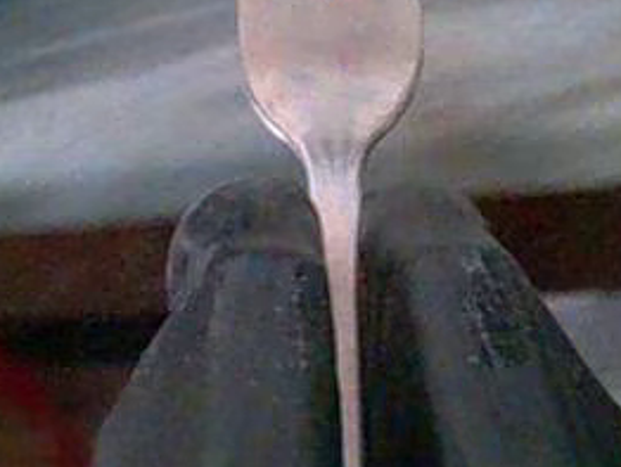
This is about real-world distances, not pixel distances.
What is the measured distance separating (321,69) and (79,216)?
7.4 centimetres

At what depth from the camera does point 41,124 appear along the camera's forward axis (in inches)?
7.03

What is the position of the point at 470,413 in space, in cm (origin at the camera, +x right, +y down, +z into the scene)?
(1.0, 1.2, 6.4)

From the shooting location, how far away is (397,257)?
7.9 centimetres

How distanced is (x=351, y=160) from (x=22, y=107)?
103 mm

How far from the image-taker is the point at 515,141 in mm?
150

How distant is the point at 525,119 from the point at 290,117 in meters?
0.057

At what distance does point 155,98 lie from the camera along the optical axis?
17.6cm

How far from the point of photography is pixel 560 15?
16.6cm

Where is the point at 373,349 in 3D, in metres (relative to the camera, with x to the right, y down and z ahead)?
(0.005, 0.009, 0.078)

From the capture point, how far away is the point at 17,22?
207 mm

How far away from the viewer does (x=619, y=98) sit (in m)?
0.150

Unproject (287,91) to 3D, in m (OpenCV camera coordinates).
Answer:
(-0.003, -0.016, 0.108)

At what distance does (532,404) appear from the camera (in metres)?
0.065

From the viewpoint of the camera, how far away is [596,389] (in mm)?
70
